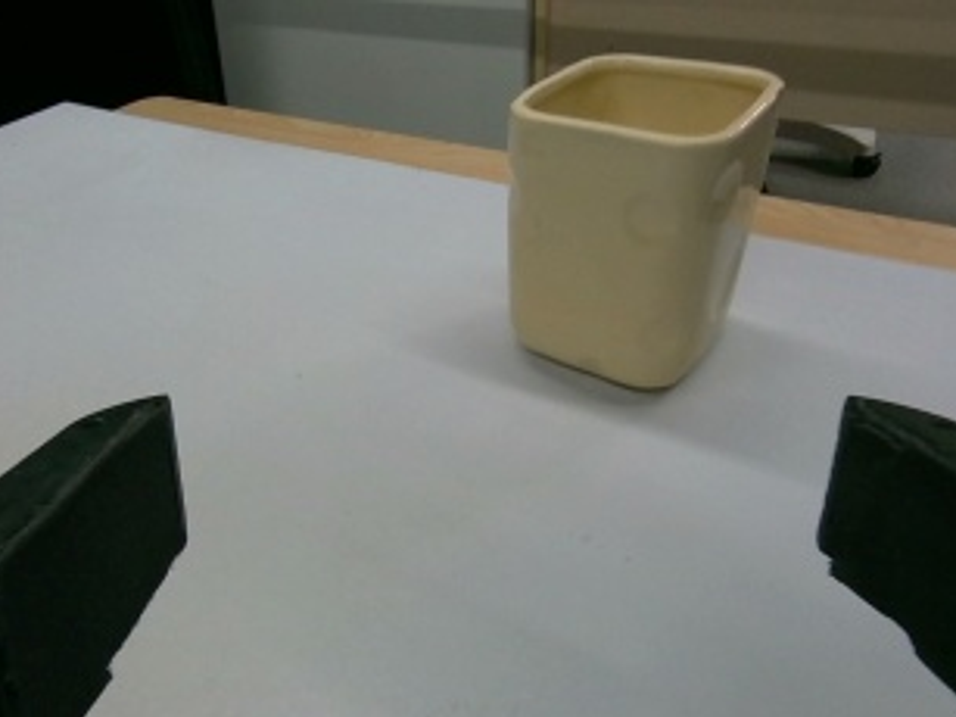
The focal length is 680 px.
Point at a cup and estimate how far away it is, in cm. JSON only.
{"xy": [639, 216], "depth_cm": 22.9}
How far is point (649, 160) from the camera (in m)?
0.217
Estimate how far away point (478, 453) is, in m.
0.263
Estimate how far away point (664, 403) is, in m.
0.278
